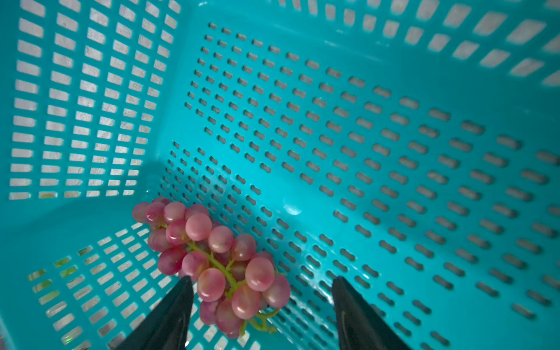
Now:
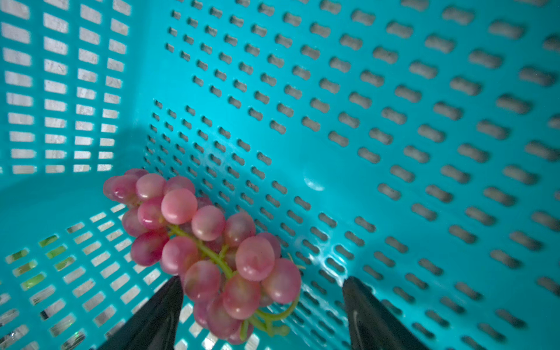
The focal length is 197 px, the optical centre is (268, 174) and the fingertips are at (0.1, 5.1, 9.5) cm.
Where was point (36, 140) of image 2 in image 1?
[84, 172]
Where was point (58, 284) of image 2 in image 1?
[94, 284]
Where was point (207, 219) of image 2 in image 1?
[220, 237]
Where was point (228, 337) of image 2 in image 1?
[229, 332]
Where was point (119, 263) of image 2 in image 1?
[139, 270]
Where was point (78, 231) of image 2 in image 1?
[107, 244]
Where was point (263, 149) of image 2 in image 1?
[255, 183]
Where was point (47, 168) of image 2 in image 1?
[88, 193]
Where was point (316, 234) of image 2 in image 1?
[293, 247]
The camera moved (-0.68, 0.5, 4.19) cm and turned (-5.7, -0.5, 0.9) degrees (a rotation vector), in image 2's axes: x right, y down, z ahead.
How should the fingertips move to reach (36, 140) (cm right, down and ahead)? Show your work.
Same point in image 1: (84, 172)
Lens distortion: small
Corrected for the turn = (84, 172) rotated by (5.7, 0.5, -0.9) degrees = (86, 155)
Shift in x = 86 - 36 = 50 px
Pixels from centre = 86 - 268 = -182 px
Depth = (focal length * move right - pixels from centre * move ahead) / shift = (197 * (-0.68) - (-182) * 4.19) / 50 = (-133.96 - (-762.58)) / 50 = 628.62 / 50 = 12.6 cm
Right of the camera = (x - centre x) * depth / focal length = (36 - 268) * 12.6 / 197 = -14.8 cm
Down from the camera = (y - centre y) * depth / focal length = (140 - 174) * 12.6 / 197 = -2.2 cm
Offset = (right, down, depth) - fingertips = (-14.8, -2.2, 12.6) - (0.1, 5.1, 9.5) = (-14.9, -7.3, 3.1) cm
Is that point where the fingertips would close? no
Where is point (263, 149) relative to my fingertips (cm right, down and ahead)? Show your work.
Same point in image 1: (255, 183)
Lens distortion: small, but non-square pixels can throw off triangulation
Depth by eye ~ 11.8 cm
Right of the camera = (x - centre x) * depth / focal length = (263 - 268) * 11.8 / 197 = -0.3 cm
Down from the camera = (y - centre y) * depth / focal length = (149 - 174) * 11.8 / 197 = -1.5 cm
Offset = (right, down, depth) - fingertips = (-0.3, -1.5, 11.8) - (0.1, 5.1, 9.5) = (-0.4, -6.6, 2.3) cm
Is that point where the fingertips would close? no
